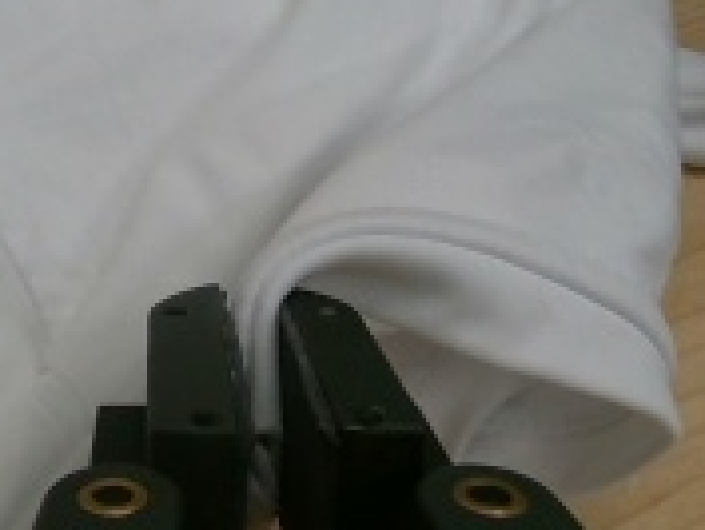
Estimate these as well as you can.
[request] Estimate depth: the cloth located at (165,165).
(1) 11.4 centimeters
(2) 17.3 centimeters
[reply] (2)
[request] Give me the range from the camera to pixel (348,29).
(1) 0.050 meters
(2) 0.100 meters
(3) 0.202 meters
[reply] (3)
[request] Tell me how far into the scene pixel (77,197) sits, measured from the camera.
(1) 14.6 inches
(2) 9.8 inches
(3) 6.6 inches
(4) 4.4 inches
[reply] (3)
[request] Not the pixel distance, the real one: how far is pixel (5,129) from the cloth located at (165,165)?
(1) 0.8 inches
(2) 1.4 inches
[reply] (2)
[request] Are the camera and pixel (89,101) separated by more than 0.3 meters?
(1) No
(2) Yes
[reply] (1)
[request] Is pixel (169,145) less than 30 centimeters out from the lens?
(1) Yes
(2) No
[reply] (1)
